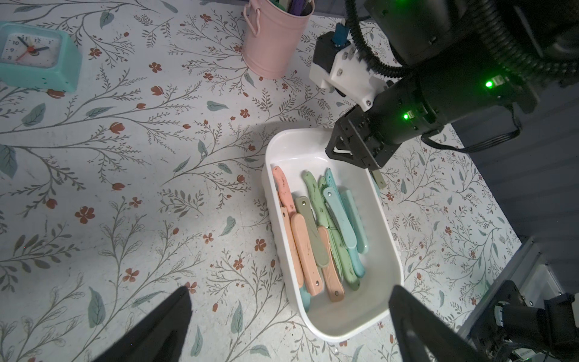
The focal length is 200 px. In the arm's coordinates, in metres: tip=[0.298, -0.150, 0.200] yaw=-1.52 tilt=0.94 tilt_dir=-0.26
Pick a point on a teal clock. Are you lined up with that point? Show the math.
Teal clock: pixel (49, 55)
Going straight down, the gripper lands at: (233, 283)
Error right in the image ~ -0.236 m
Error up in the image ~ 0.226 m
Image right, in the arm's axes = (cos(yaw), sin(yaw)) = (cos(-1.52), sin(-1.52)) = (0.051, -0.999)
Image up, in the arm's axes = (-sin(yaw), cos(yaw)) = (0.999, 0.051)
Move = error right * image right + error up * image up = -0.236 * (0.051, -0.999) + 0.226 * (0.999, 0.051) = (0.214, 0.247) m
Target = tip + move = (0.298, -0.150) + (0.214, 0.247) = (0.512, 0.097) m
Length of the move = sqrt(0.214**2 + 0.247**2) = 0.327 m
Lined up (within 0.02 m)? 0.327 >= 0.02, so no
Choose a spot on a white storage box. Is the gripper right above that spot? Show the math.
White storage box: pixel (296, 148)
Going straight down, the gripper lands at: (233, 283)
Error right in the image ~ 0.074 m
Error up in the image ~ 0.179 m
Image right, in the arm's axes = (cos(yaw), sin(yaw)) = (cos(-1.52), sin(-1.52)) = (0.051, -0.999)
Image up, in the arm's axes = (-sin(yaw), cos(yaw)) = (0.999, 0.051)
Move = error right * image right + error up * image up = 0.074 * (0.051, -0.999) + 0.179 * (0.999, 0.051) = (0.183, -0.065) m
Target = tip + move = (0.298, -0.150) + (0.183, -0.065) = (0.481, -0.215) m
Length of the move = sqrt(0.183**2 + (-0.065)**2) = 0.194 m
Lined up (within 0.02 m)? 0.194 >= 0.02, so no
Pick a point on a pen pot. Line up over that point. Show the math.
Pen pot: pixel (274, 32)
Going straight down, the gripper lands at: (233, 283)
Error right in the image ~ 0.015 m
Error up in the image ~ 0.326 m
Image right, in the arm's axes = (cos(yaw), sin(yaw)) = (cos(-1.52), sin(-1.52)) = (0.051, -0.999)
Image up, in the arm's axes = (-sin(yaw), cos(yaw)) = (0.999, 0.051)
Move = error right * image right + error up * image up = 0.015 * (0.051, -0.999) + 0.326 * (0.999, 0.051) = (0.326, 0.002) m
Target = tip + move = (0.298, -0.150) + (0.326, 0.002) = (0.624, -0.148) m
Length of the move = sqrt(0.326**2 + 0.002**2) = 0.326 m
Lined up before moving (within 0.02 m)? 0.326 >= 0.02, so no
